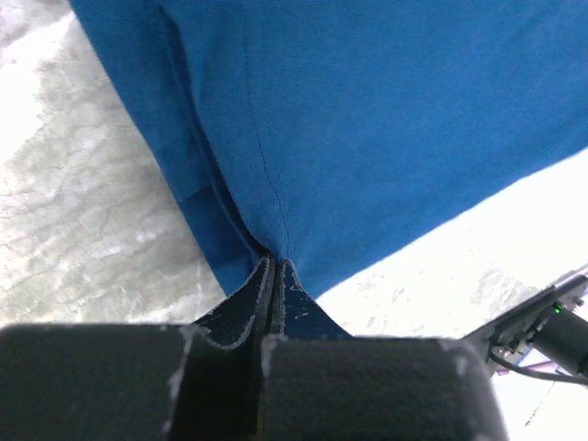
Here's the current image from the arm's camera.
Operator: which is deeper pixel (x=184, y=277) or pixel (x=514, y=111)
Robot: pixel (x=514, y=111)
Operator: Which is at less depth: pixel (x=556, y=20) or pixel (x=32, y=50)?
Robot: pixel (x=32, y=50)
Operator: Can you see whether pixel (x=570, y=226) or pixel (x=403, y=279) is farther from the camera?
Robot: pixel (x=570, y=226)
